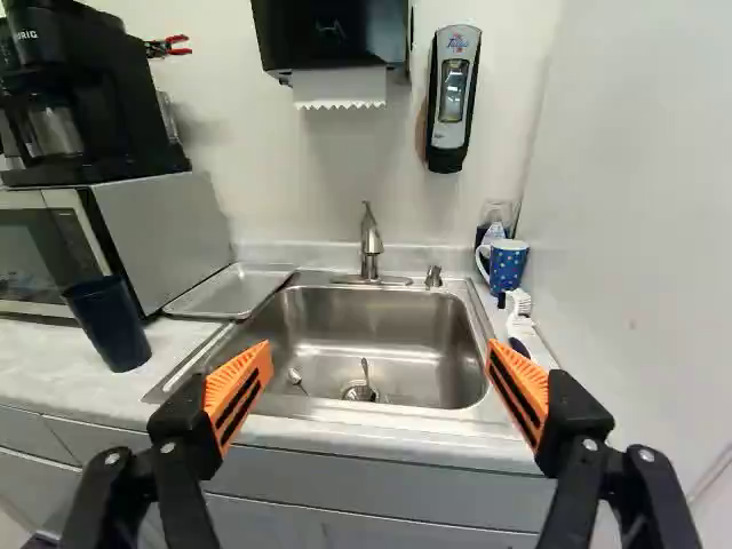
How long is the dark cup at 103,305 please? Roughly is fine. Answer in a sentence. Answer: I make the dark cup at 103,305 about 18 centimetres.
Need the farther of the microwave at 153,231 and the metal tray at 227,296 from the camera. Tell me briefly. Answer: The metal tray.
